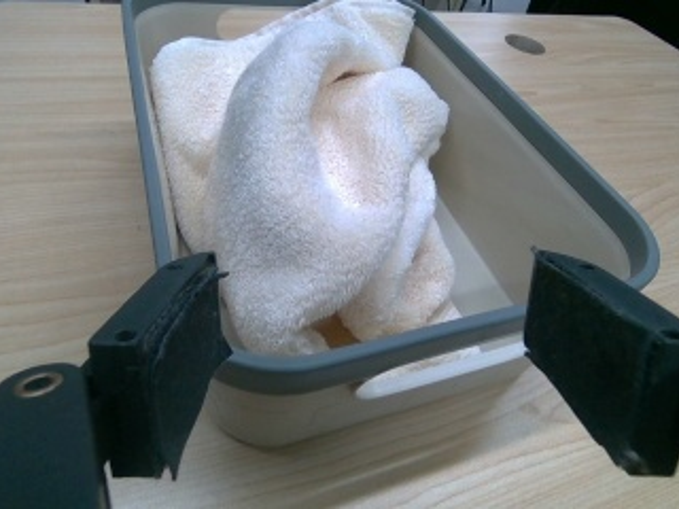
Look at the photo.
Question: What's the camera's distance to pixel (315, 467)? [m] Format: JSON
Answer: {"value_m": 0.195}

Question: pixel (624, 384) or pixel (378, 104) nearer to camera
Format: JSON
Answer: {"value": "pixel (624, 384)"}

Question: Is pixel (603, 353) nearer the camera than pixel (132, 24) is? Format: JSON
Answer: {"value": true}

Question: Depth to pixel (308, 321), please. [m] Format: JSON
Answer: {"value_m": 0.153}

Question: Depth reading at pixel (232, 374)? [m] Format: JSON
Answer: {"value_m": 0.126}

